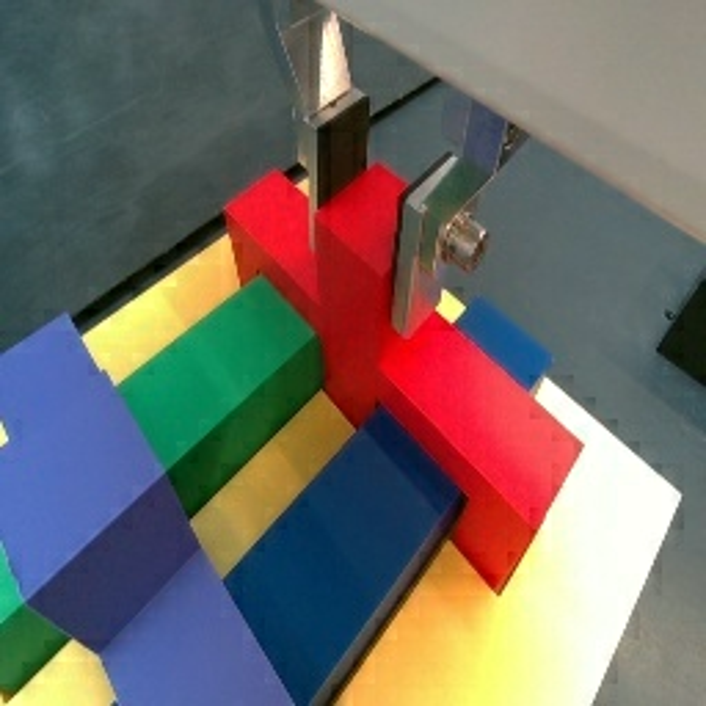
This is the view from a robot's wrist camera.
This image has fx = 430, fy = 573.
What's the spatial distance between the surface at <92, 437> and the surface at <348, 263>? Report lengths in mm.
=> 78
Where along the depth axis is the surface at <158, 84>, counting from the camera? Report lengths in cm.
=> 30.4
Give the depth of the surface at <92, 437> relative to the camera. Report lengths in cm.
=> 9.7
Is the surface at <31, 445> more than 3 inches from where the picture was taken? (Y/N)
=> Y.
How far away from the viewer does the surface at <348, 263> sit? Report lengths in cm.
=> 13.4
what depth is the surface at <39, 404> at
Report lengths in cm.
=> 13.9
